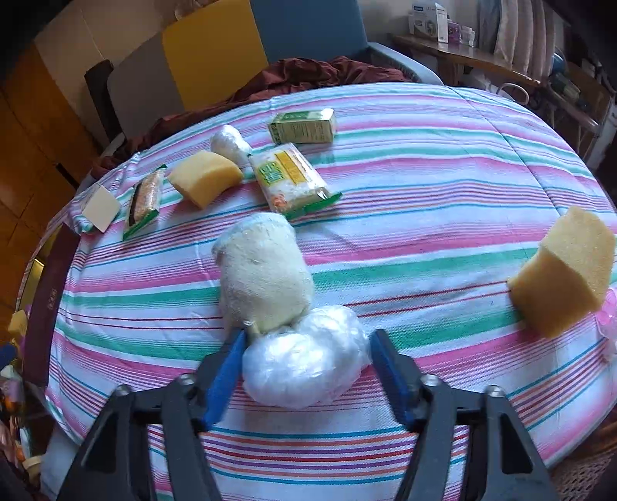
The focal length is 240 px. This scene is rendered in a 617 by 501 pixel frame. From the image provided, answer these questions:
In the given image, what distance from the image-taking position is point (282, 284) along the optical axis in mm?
117

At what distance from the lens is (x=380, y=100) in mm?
274

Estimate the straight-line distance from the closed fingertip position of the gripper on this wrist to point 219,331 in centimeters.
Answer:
6.6

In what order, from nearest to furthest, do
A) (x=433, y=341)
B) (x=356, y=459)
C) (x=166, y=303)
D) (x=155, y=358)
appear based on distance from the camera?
(x=356, y=459)
(x=433, y=341)
(x=155, y=358)
(x=166, y=303)

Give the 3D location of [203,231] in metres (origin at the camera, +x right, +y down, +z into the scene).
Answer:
(-0.096, -0.036, 0.204)

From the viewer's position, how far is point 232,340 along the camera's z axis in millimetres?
105

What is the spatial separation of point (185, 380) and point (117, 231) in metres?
0.29

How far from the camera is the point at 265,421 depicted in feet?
0.39

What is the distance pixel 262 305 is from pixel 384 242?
0.322ft

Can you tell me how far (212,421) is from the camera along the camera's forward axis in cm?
6.4

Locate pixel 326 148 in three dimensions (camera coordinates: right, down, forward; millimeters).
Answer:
(21, -131, 232)

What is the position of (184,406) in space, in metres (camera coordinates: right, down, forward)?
(-0.040, 0.045, 0.061)

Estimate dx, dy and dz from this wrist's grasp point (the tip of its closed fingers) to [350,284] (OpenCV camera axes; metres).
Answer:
(0.027, -0.027, 0.022)

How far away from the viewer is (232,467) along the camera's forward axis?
0.10 metres

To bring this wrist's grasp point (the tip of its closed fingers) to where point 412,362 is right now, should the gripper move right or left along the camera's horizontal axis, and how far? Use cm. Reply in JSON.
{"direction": "right", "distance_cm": 4.2}

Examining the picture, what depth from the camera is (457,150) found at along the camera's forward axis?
0.653 feet

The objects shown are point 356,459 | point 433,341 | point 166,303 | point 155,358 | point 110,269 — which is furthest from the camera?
point 110,269

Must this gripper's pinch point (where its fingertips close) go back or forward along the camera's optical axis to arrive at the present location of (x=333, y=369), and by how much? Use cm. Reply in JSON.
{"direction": "back", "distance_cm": 2.8}

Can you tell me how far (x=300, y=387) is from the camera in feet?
0.31

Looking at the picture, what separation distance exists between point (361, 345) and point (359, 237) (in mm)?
84

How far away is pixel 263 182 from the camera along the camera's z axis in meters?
0.19

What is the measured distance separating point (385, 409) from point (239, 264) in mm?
114

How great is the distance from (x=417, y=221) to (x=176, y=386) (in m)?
0.18

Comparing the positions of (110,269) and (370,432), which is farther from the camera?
(110,269)

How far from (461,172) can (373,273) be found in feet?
0.49

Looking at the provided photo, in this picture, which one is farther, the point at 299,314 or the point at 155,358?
the point at 155,358

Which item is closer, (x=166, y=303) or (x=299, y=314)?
(x=299, y=314)
